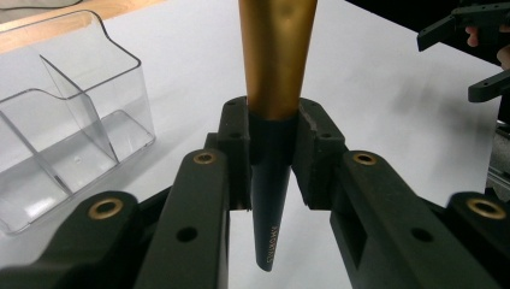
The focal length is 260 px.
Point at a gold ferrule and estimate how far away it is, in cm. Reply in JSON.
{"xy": [277, 21], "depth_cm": 7.5}
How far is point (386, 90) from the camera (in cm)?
36.0
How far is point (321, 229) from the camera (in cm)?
22.1
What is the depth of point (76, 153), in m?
0.185
